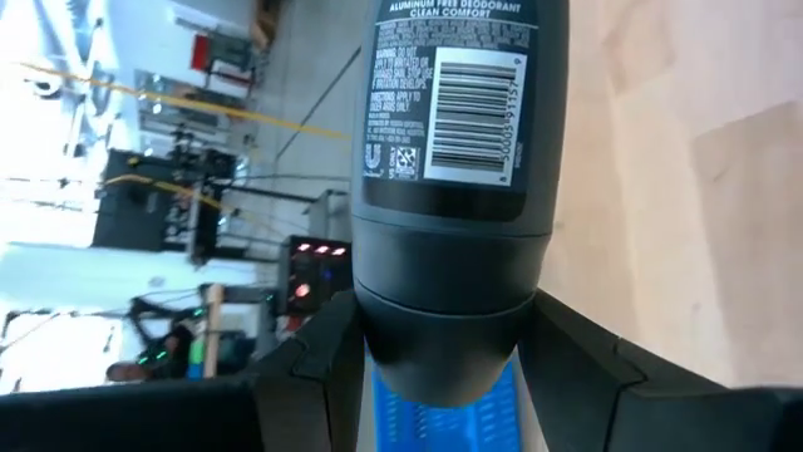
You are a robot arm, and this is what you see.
Measured at the fingertips, my distance to the blue tray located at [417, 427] is 35cm.
